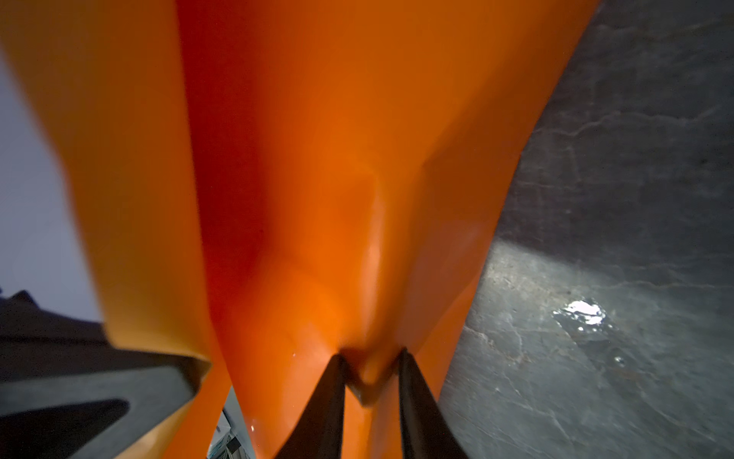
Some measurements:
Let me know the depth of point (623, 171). Its depth is about 8.8 cm.
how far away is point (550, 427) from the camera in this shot Maybe 13.2 cm.
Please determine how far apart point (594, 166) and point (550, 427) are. About 12.5 cm, straight-line.
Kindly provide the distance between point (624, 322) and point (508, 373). That's roughly 6.0 cm.
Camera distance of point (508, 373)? Its depth is about 13.8 cm.
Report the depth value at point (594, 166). I'd say 9.2 cm.
